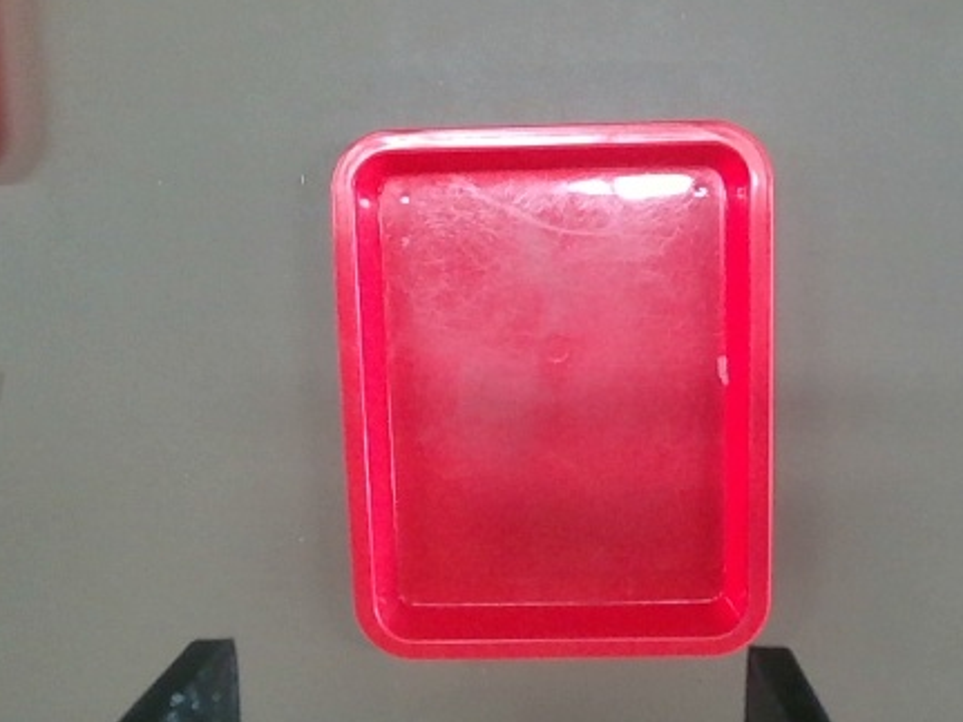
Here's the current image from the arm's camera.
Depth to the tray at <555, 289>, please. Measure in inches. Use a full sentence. In this image, the depth of the tray at <555, 289> is roughly 21.8 inches.
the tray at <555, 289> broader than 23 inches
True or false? False
